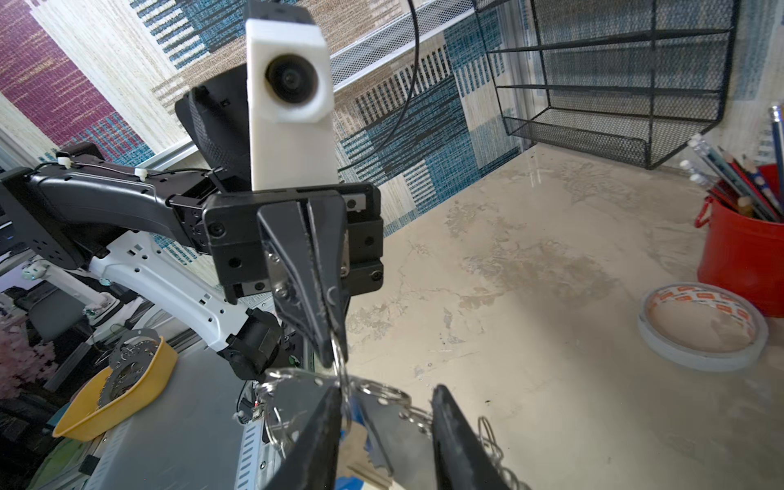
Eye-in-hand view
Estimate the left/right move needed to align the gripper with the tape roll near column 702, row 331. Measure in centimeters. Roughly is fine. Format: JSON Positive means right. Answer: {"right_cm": 35}
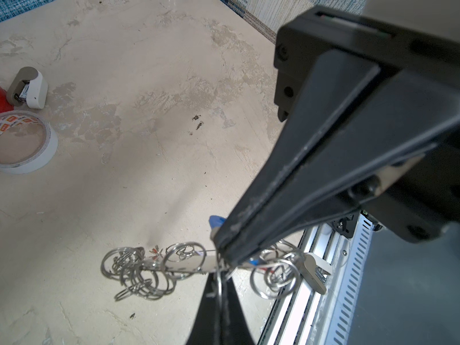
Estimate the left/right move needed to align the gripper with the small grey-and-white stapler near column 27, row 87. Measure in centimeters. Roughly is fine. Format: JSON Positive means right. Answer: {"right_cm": -32}
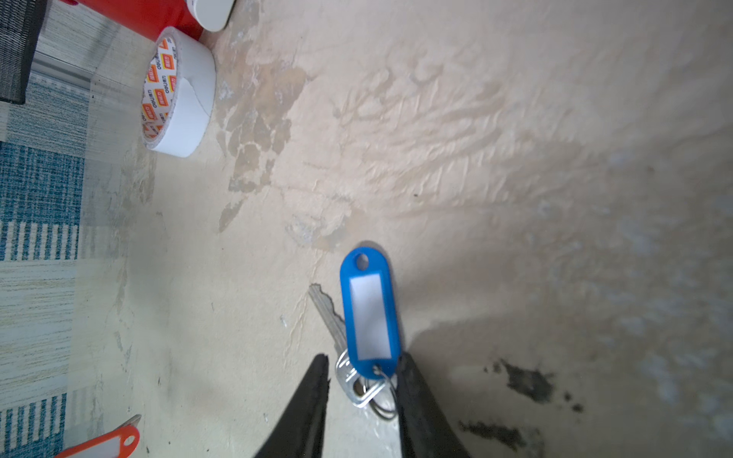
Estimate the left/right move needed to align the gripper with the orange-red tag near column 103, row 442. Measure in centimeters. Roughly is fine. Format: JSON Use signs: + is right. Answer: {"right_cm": -19}
